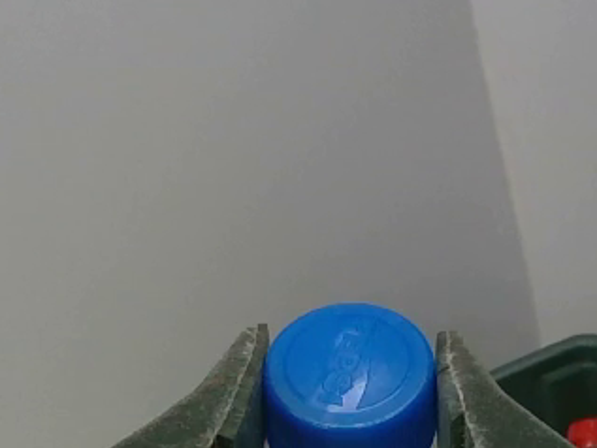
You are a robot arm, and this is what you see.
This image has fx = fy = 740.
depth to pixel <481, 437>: 8.8 centimeters
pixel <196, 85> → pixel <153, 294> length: 13.1 centimeters
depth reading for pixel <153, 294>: 47.2 centimeters
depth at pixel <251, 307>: 49.8 centimeters
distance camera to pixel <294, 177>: 48.7 centimeters
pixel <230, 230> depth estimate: 48.0 centimeters
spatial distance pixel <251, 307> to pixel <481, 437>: 41.5 centimeters
